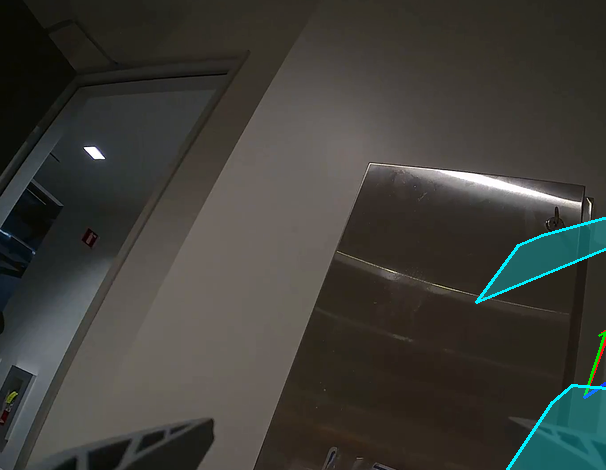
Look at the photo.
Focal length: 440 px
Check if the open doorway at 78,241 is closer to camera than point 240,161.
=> No.
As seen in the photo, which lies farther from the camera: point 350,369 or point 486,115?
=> Point 486,115.
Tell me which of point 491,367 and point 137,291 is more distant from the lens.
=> Point 137,291.
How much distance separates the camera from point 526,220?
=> ~51.4 cm.
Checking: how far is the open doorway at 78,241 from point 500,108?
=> ~386.9 cm.
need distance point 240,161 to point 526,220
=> ~51.9 cm.
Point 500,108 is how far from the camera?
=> ~70.5 cm.
